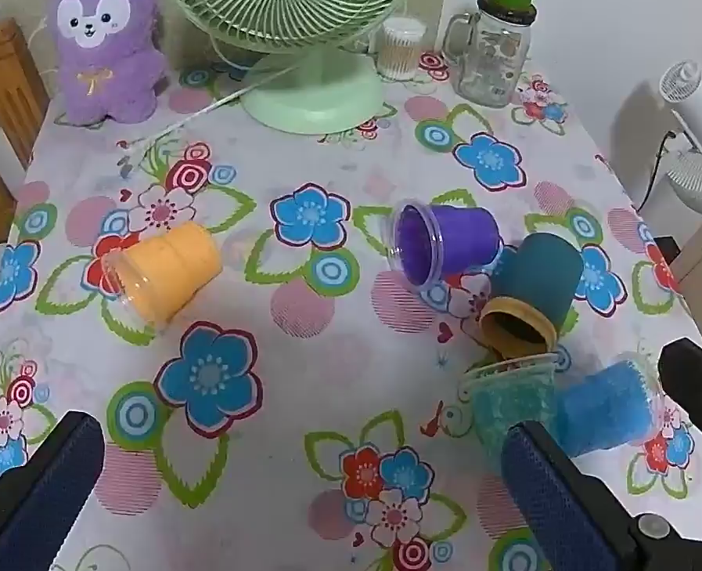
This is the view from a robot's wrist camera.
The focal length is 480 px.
pixel 217,262 distance from lens = 15.0 inches
depth reading for pixel 601,404 = 12.5 inches
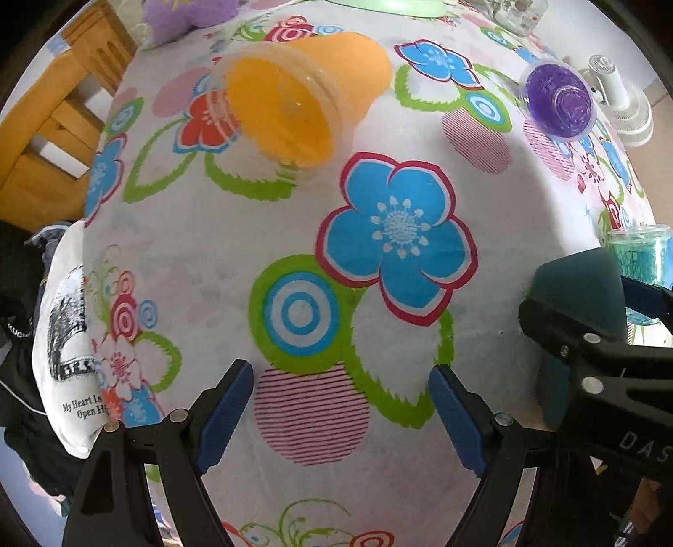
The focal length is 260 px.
pixel 309,158 distance from lens = 4.8 inches
depth reading for pixel 419,258 = 5.0 inches
